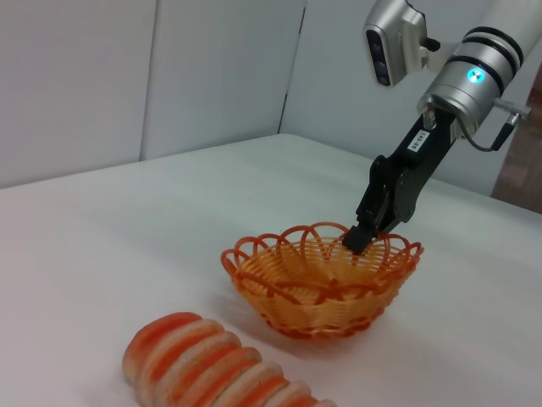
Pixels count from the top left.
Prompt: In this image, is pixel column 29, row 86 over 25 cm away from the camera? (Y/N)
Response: Y

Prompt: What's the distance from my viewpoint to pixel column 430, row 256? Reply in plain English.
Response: In this image, the depth of pixel column 430, row 256 is roughly 53.3 cm.

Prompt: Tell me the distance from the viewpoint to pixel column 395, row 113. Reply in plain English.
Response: Seen from the camera, pixel column 395, row 113 lies at a depth of 85.8 cm.

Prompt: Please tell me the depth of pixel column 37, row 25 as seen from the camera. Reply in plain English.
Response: The depth of pixel column 37, row 25 is 45.2 cm.

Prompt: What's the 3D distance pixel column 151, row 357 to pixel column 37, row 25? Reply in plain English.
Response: The estimated distance from pixel column 37, row 25 to pixel column 151, row 357 is 33.5 cm.

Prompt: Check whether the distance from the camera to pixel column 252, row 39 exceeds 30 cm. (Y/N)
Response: Y

